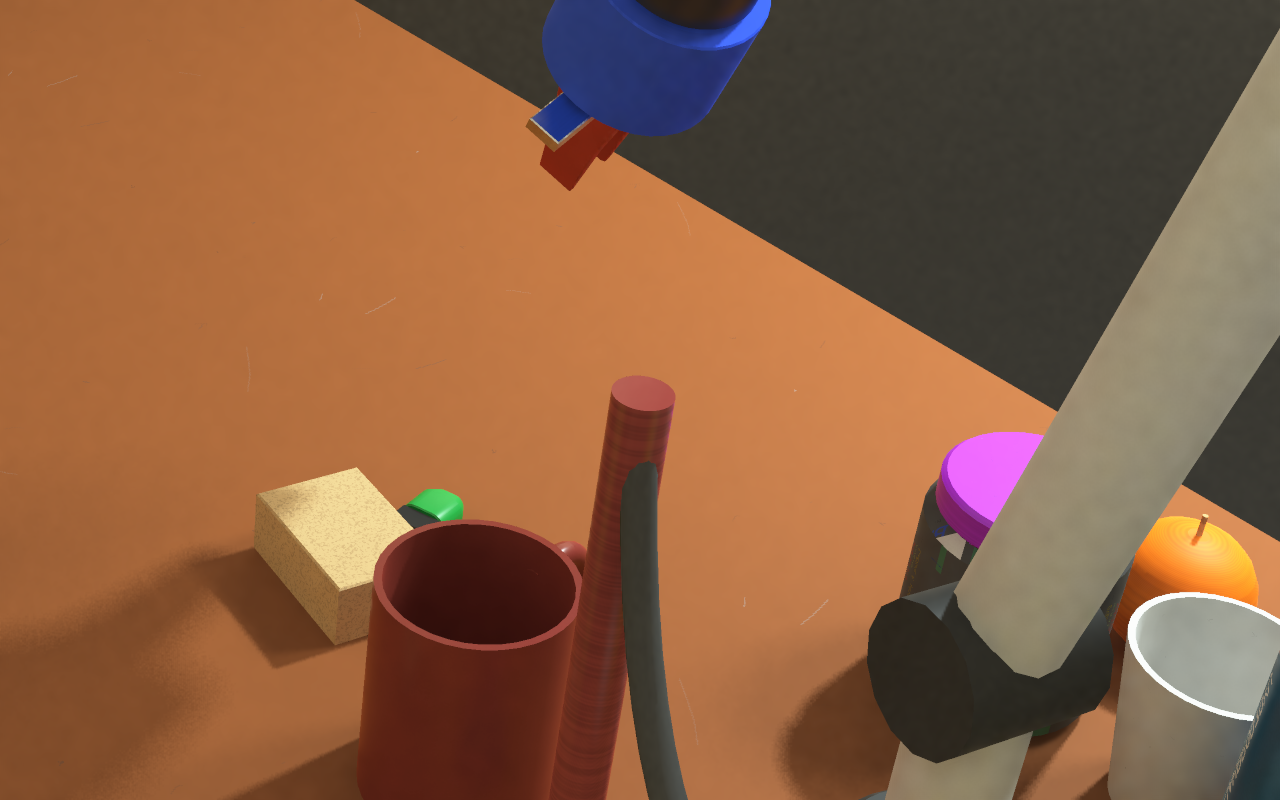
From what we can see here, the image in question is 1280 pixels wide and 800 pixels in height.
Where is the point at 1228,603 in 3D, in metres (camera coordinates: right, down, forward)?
(0.232, 0.080, 0.838)

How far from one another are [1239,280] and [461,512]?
44.3 centimetres

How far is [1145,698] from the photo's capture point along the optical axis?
2.620 ft

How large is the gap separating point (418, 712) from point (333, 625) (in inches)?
4.79

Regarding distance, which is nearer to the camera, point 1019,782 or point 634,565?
point 634,565

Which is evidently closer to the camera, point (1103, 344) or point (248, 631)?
point (1103, 344)

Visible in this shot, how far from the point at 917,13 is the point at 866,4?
95 millimetres

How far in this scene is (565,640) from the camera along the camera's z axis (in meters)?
0.744

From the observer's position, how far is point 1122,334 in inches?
23.45

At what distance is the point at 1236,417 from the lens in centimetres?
283.1

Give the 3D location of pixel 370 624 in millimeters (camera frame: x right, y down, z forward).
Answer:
(-96, 80, 755)

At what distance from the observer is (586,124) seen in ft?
2.662

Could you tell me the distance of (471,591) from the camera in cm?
80.0

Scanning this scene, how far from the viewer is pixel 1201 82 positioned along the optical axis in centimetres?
381.4

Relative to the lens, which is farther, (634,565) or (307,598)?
(307,598)

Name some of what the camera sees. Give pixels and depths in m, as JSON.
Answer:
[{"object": "box", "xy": [328, 546], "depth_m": 0.864}]

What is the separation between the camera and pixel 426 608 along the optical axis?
798mm

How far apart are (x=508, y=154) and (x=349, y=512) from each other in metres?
0.415
